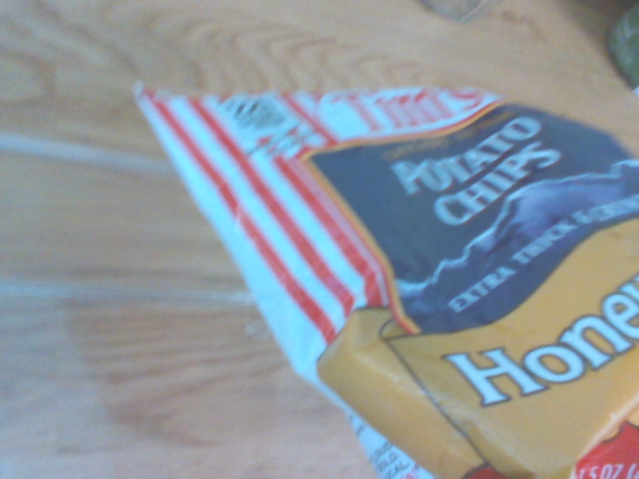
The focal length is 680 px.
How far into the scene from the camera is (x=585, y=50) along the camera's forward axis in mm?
477

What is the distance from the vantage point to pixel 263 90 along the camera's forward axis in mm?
315

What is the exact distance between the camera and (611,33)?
497 millimetres

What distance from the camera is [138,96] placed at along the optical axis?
0.926 feet

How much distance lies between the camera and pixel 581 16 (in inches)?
19.37

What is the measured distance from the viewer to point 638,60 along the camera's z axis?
1.566 ft

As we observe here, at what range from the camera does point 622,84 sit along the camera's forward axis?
1.593 ft
